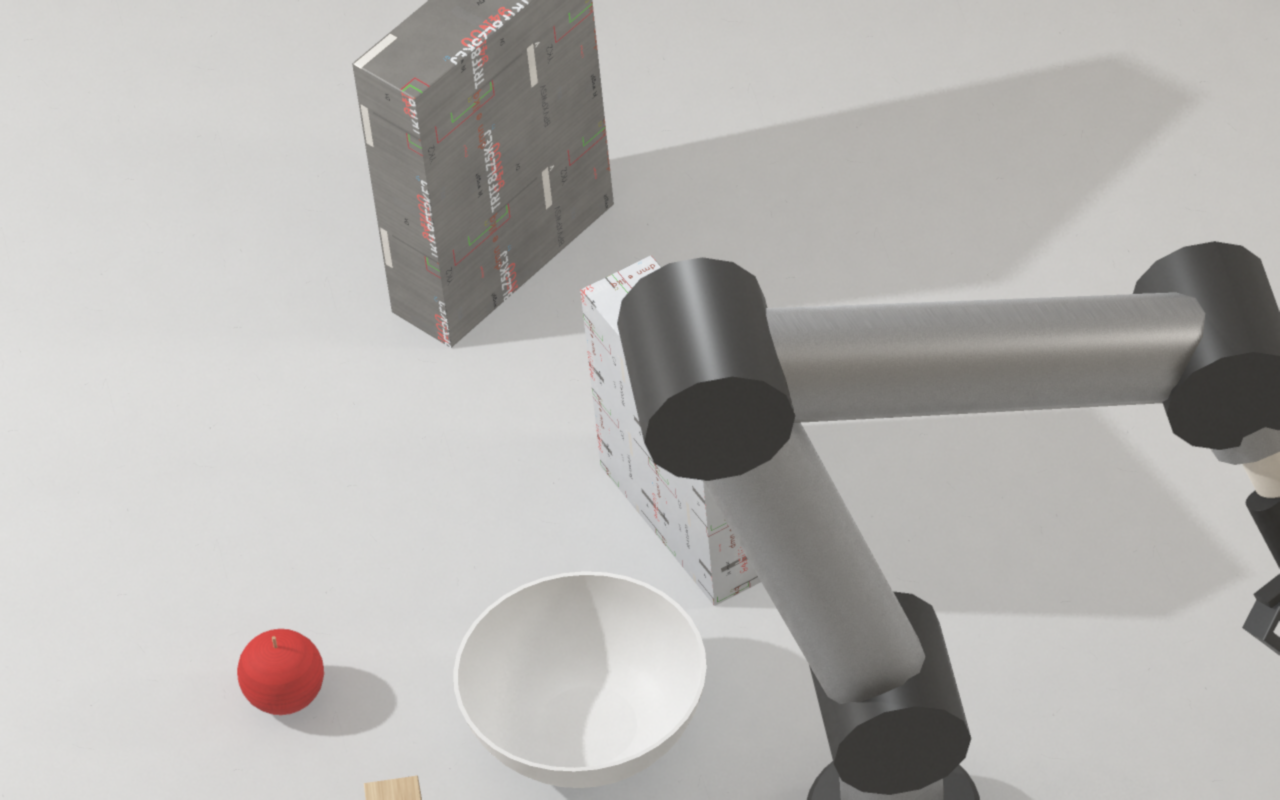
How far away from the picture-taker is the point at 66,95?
370.8 centimetres

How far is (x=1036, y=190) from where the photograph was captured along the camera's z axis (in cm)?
356.7

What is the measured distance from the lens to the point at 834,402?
2.81 m

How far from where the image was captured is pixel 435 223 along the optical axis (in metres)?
3.40

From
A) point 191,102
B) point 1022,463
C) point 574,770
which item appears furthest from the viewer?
point 191,102

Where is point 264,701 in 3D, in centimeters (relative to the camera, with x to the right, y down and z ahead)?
(-25.9, 20.8, 325.1)

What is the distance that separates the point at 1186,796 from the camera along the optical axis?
3.18 meters

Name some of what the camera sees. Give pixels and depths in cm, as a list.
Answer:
- box [481,151]: 340.6 cm

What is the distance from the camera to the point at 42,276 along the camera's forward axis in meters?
3.58

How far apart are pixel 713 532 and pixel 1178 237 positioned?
1.600 feet

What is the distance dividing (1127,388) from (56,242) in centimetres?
101.4

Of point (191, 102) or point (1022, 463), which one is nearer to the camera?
point (1022, 463)

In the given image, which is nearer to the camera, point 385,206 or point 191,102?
point 385,206

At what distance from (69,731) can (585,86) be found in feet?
2.02

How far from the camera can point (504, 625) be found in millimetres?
3260

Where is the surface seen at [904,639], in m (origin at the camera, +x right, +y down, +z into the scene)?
(0.168, 0.152, 2.993)

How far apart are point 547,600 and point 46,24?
0.78m

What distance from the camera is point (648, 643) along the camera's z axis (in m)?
3.27
